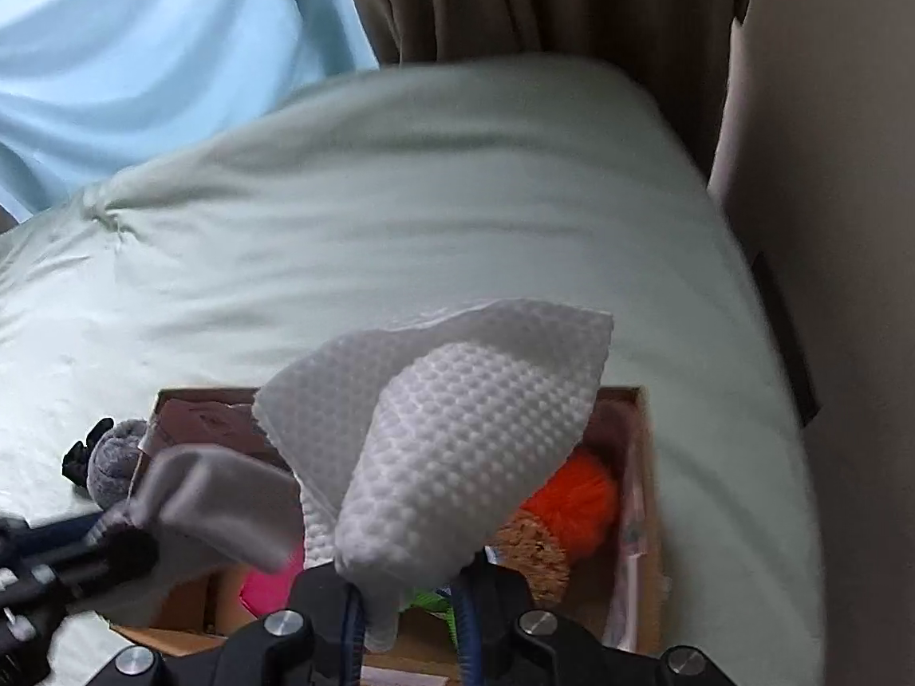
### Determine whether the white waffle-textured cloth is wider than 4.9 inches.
Nope

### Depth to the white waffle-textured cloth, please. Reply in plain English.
Estimated at 3.8 inches.

